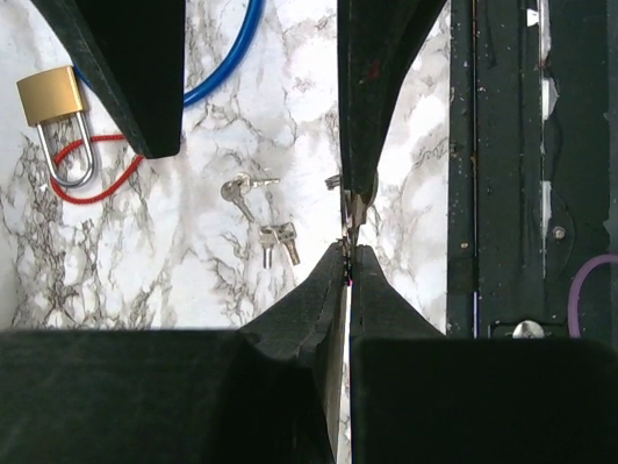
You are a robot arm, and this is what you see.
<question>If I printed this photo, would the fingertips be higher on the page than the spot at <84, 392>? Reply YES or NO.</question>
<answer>YES</answer>
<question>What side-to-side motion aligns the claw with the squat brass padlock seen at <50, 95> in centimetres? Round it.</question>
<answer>30cm left</answer>
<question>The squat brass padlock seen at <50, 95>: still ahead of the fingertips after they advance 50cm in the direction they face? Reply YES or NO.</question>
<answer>NO</answer>
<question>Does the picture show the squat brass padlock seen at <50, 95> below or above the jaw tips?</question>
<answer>above</answer>
